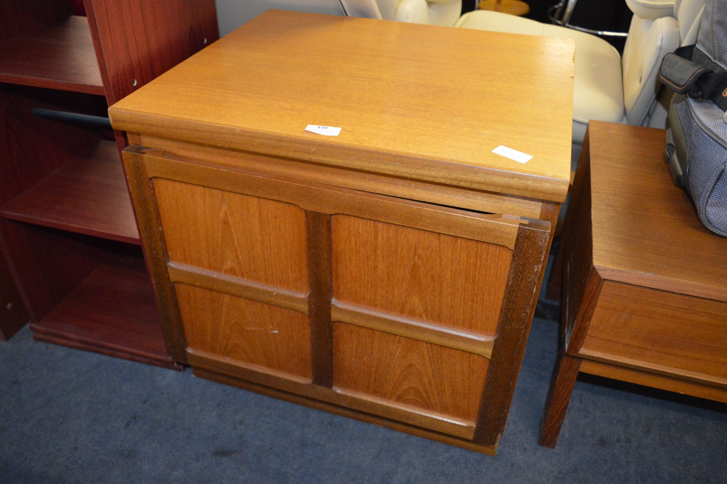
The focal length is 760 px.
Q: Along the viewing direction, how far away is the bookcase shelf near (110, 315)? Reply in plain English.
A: In this image, the depth of the bookcase shelf near (110, 315) is roughly 144.1 centimetres.
